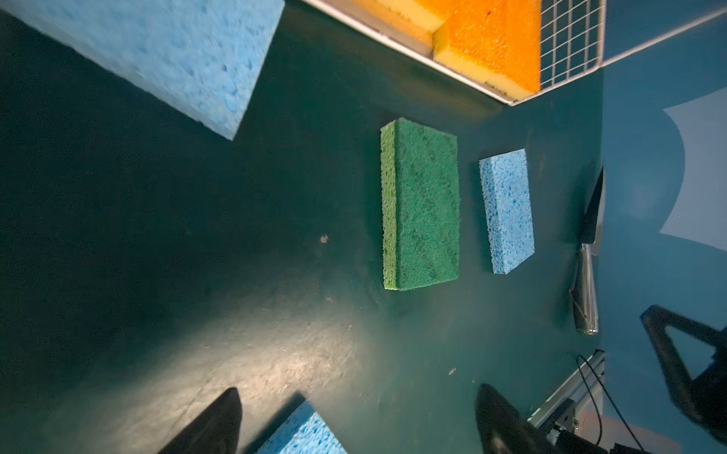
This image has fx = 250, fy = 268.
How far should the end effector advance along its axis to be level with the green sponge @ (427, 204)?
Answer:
~12.3 cm
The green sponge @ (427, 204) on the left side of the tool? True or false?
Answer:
false
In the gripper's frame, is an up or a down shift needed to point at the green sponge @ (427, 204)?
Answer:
up
